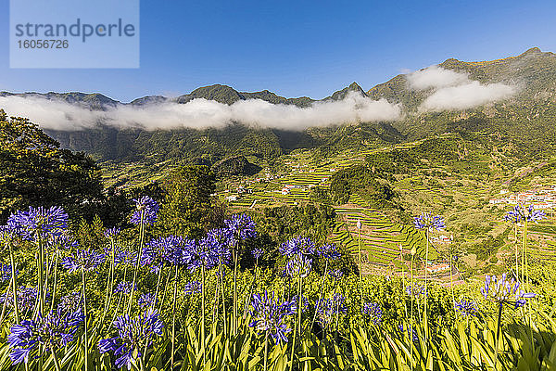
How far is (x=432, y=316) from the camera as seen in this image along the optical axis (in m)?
5.38

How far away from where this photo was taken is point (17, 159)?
13477 millimetres

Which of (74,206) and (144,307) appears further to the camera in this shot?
(74,206)

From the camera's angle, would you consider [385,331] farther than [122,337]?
Yes

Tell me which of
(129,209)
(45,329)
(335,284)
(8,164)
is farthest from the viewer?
(129,209)

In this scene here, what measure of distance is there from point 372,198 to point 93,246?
79.7 m

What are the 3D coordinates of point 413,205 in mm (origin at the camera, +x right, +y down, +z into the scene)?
(45303, 6649, 77938)

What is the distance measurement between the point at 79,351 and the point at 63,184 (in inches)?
719

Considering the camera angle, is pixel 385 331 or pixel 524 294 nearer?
pixel 524 294

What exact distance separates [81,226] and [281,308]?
13423 mm

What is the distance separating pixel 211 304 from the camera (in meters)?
4.87

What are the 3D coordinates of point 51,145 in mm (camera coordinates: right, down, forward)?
(-16386, -2915, 16891)

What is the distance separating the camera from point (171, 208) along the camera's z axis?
17.2 meters

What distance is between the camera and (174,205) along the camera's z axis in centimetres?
1731

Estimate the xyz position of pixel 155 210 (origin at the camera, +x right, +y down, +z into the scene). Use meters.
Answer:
(-1.72, 0.34, 3.28)

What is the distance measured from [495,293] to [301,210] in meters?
61.8

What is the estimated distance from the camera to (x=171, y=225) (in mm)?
16562

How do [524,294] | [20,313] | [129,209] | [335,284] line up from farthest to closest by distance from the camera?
[129,209], [335,284], [20,313], [524,294]

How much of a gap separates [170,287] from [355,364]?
4676 millimetres

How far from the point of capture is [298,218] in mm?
60094

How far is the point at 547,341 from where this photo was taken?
2445mm

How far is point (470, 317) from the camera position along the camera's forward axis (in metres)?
4.01

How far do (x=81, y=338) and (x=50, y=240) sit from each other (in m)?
1.31
